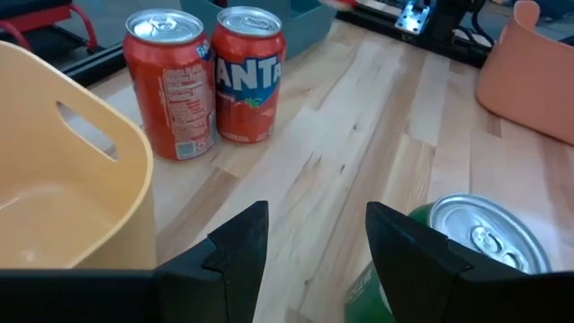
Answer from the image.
Input: Tell me how far it is between pixel <523, 43> and the green can at pixel <474, 238>. Use centimetres.
Output: 38.1
Input: How far is pixel <437, 229> from me, looking through this camera in centimetres?
Output: 13.1
Input: How far is pixel <437, 229> to pixel <265, 85> in centimetres?
Output: 18.8
Input: the camera and the green can at pixel <474, 238> more than 20 centimetres apart?
Output: no
Input: How far off is pixel <394, 163> from pixel <387, 157> in centimetres?
Output: 1.1
Input: Would pixel <362, 76> be farther from the viewpoint than pixel <265, 85>?
Output: yes
Input: In the actual world, pixel <108, 158> is how far from pixel <362, 76> in centimetres?
Output: 38.9
